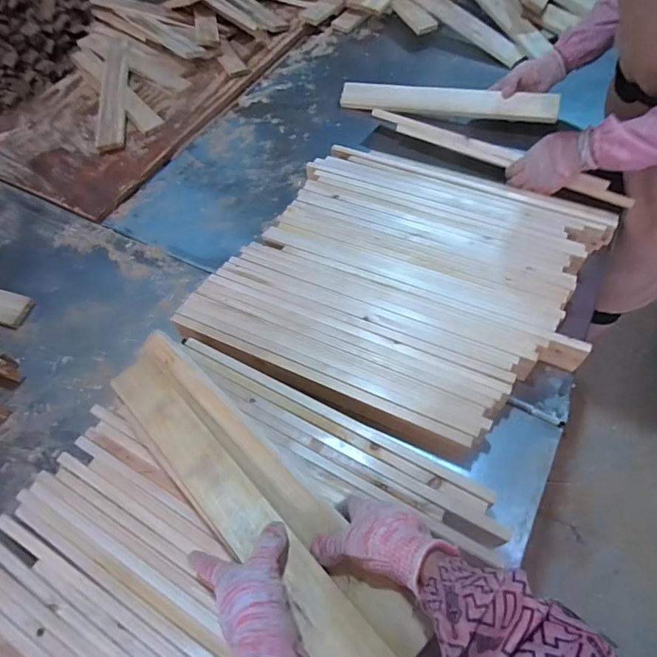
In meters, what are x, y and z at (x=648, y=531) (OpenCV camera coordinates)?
(0.825, 0.522, 1.132)

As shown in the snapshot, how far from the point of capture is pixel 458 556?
1.308 ft

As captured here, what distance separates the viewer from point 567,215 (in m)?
0.766

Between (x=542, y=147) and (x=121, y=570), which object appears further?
(x=542, y=147)

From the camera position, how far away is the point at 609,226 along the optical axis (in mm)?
748

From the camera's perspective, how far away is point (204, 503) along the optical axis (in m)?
0.504

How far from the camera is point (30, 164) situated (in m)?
1.022

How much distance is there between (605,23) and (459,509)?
0.964 metres

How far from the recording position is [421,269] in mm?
728

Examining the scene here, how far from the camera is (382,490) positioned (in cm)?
54.8

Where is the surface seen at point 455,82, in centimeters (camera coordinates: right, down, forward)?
(33.1, -63.9, 114.0)

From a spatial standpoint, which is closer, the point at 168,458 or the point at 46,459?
the point at 168,458

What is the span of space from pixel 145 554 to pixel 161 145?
87.7cm

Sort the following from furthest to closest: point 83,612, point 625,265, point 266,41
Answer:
point 266,41
point 625,265
point 83,612

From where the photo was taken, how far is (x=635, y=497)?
1.162 m

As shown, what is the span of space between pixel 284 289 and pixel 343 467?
0.305 metres

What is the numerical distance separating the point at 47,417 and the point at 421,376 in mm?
586

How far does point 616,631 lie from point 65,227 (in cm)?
153.2

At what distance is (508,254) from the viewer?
729 millimetres

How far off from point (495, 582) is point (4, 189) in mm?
1190

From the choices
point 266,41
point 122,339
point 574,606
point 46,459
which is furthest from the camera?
point 266,41

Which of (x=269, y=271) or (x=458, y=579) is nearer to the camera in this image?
(x=458, y=579)

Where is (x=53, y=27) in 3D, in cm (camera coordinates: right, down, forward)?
(-124.0, -135.6, 198.0)
